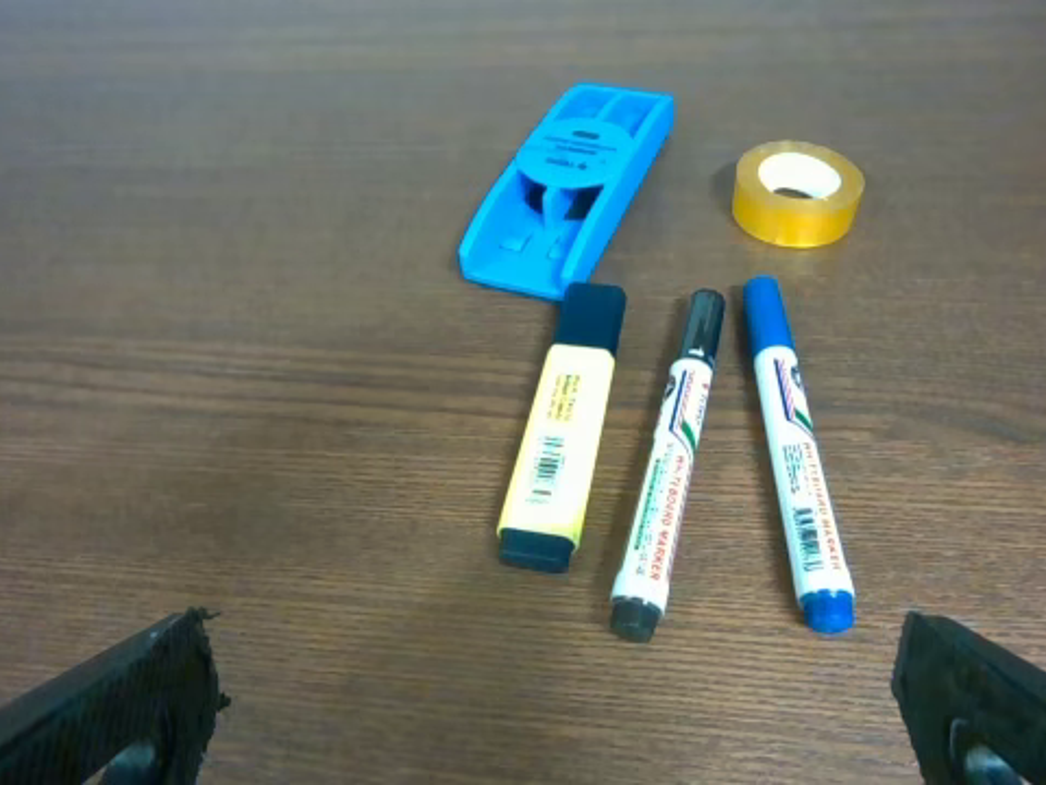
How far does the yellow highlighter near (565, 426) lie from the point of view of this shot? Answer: About 23.5 centimeters.
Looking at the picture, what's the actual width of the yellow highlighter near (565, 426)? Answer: About 2.5 centimeters.
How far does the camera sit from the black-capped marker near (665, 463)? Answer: About 23.0 centimeters.
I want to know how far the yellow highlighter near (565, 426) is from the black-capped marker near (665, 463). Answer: About 3.5 centimeters.
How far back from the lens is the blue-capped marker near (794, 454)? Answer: About 22.9 centimeters.
